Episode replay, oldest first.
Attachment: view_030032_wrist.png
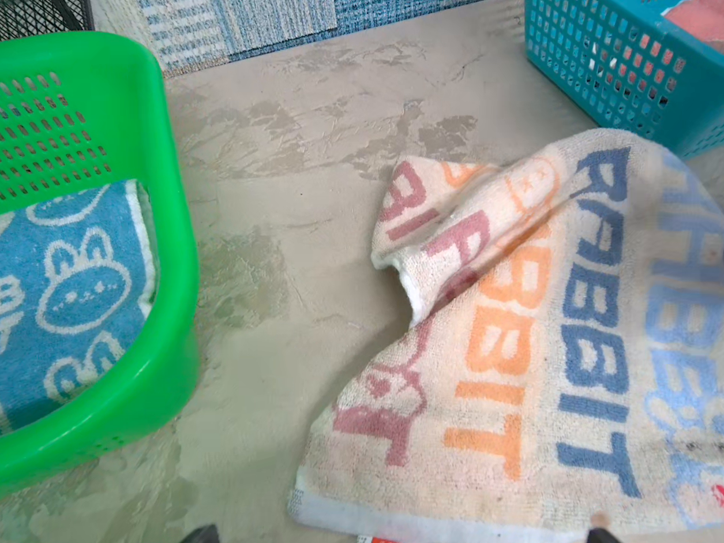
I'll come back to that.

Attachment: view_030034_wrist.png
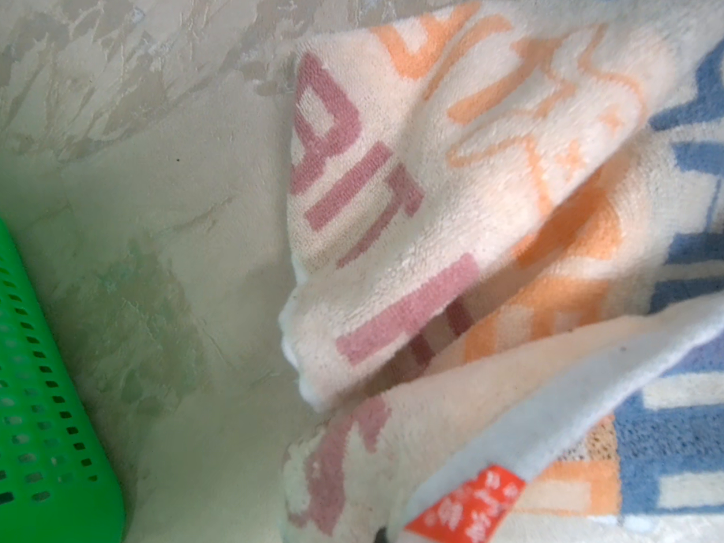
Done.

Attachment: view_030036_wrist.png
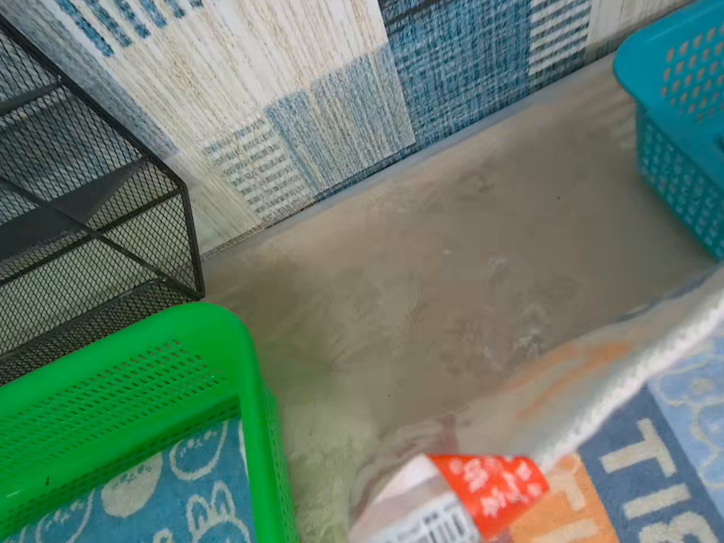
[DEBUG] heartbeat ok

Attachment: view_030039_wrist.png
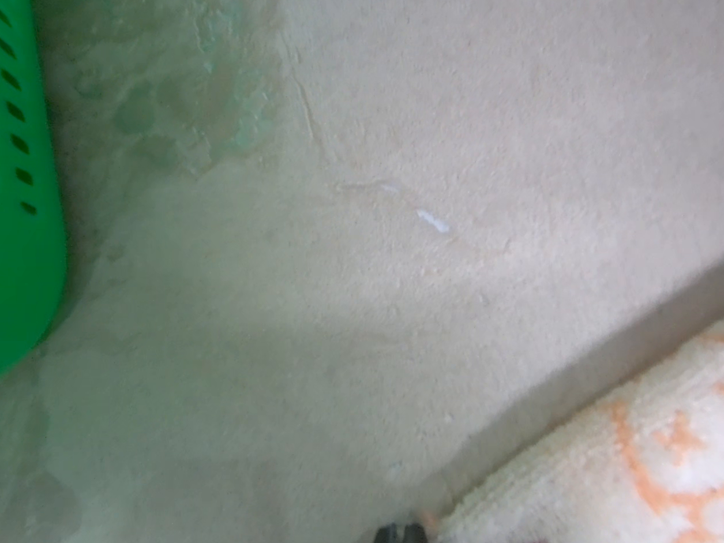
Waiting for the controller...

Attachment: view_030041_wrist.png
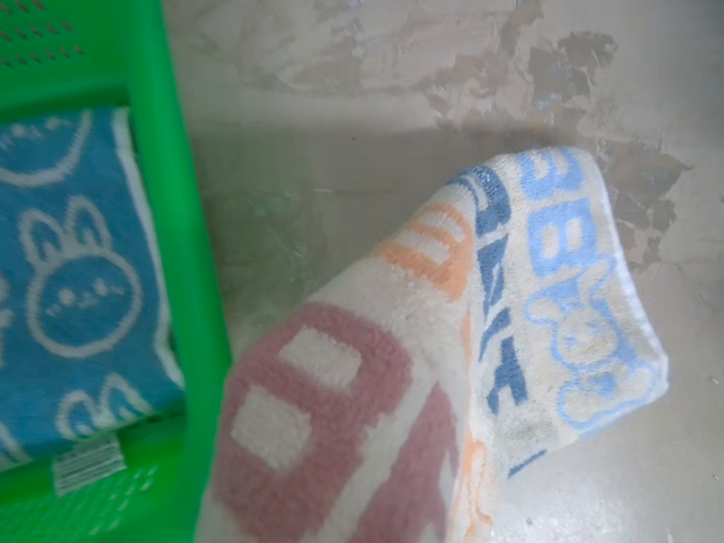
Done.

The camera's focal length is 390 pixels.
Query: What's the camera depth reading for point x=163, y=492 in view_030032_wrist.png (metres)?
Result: Close to 0.214 metres.
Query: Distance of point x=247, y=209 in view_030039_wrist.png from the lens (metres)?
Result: Depth: 0.110 metres.
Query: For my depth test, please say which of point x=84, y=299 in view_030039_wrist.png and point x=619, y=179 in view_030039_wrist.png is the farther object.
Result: Point x=84, y=299 in view_030039_wrist.png is deeper.
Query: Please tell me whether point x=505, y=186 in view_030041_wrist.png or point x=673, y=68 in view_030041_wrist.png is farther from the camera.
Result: Point x=673, y=68 in view_030041_wrist.png is further away.
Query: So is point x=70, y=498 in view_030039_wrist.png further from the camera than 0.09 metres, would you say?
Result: Yes
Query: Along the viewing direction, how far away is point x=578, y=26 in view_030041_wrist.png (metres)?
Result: Roughly 0.240 metres.
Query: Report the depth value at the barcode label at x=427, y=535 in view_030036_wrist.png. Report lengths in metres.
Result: It's about 0.064 metres away.
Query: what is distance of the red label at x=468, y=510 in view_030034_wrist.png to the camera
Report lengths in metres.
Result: That's 0.073 metres.
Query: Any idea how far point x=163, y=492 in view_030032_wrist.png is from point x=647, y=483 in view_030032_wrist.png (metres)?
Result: I'd say 0.257 metres.
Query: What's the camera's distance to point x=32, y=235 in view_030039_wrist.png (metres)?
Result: Maybe 0.099 metres.
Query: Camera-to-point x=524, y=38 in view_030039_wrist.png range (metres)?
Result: I'd estimate 0.100 metres.
